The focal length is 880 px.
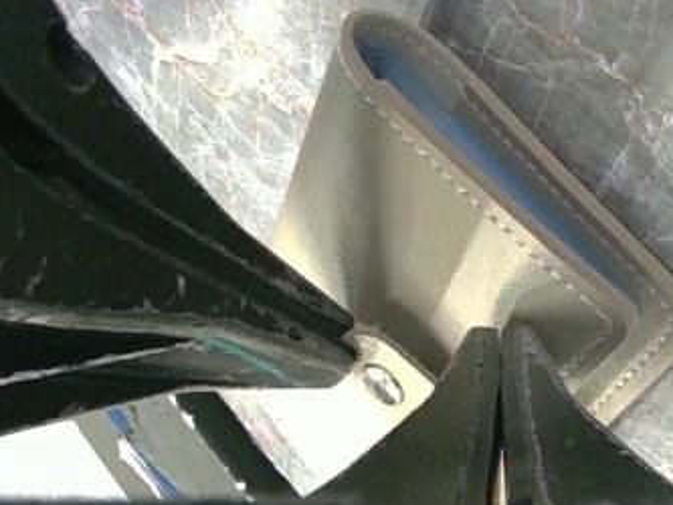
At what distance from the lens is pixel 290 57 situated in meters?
0.195

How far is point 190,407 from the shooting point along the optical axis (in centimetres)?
33.5

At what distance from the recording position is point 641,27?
12.0 centimetres

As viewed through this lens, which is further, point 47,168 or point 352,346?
point 352,346

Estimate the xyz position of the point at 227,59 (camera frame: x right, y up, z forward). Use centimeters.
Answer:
(-2.5, 4.6, 21.6)

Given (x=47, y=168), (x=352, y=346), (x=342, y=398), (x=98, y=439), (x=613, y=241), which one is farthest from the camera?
(x=98, y=439)

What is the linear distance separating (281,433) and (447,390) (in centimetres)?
17.7

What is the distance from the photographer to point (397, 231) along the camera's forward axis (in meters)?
0.157

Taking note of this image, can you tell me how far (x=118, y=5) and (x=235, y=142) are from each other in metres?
0.054

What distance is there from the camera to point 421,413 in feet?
0.337

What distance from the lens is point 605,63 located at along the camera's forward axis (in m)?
0.128

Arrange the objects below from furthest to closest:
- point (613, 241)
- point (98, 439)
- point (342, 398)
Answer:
point (98, 439), point (342, 398), point (613, 241)

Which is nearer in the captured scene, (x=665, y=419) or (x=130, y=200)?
(x=130, y=200)

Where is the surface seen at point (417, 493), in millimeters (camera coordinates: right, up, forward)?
(7, -22, 79)

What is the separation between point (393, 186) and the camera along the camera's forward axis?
0.505 ft

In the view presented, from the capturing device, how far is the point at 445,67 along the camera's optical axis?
0.151 m

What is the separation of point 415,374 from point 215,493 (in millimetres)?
206

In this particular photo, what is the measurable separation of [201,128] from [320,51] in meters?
0.065

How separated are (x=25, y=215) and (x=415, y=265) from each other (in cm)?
7.0

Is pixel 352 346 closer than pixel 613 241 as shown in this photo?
No

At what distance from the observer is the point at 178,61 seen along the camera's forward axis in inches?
9.25

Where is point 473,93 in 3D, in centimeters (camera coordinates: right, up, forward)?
(2.4, 2.7, 14.9)

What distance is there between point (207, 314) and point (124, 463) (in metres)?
0.290
